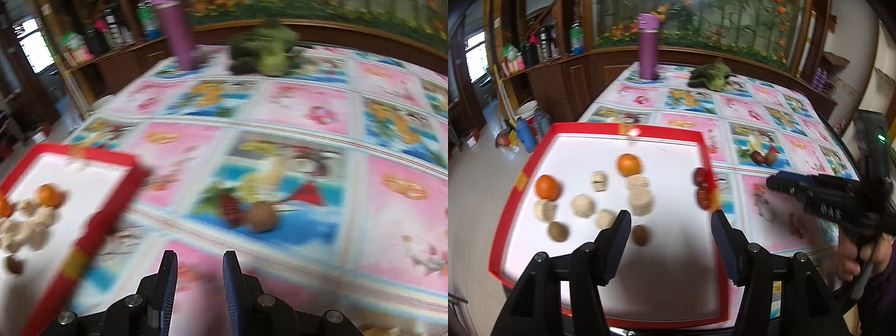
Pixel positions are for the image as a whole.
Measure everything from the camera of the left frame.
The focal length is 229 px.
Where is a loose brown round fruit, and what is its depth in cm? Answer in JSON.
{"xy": [261, 218], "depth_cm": 15.3}
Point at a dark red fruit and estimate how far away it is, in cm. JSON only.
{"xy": [229, 208], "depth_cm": 17.2}
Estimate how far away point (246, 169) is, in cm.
20.9
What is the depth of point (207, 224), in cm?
18.1
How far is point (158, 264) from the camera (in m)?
0.168
